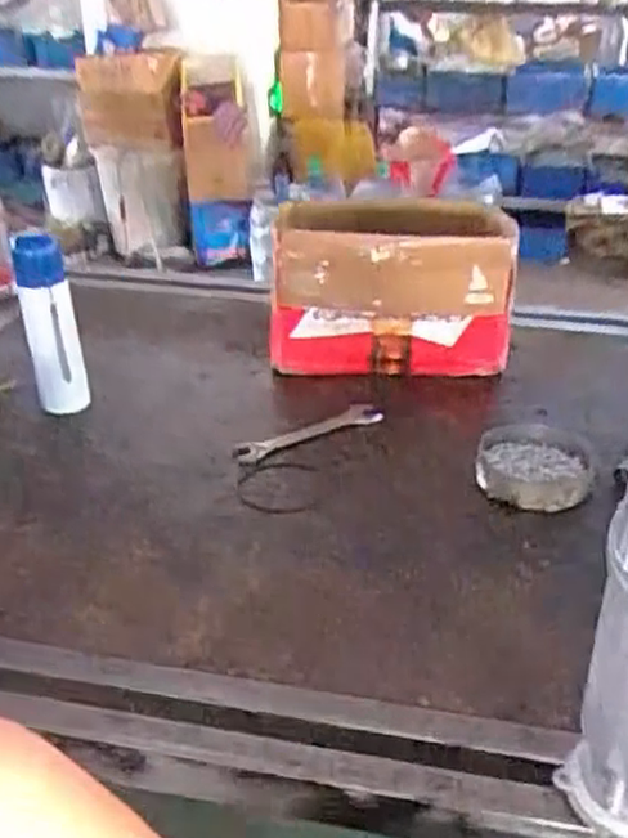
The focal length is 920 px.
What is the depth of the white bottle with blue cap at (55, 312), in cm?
123.0
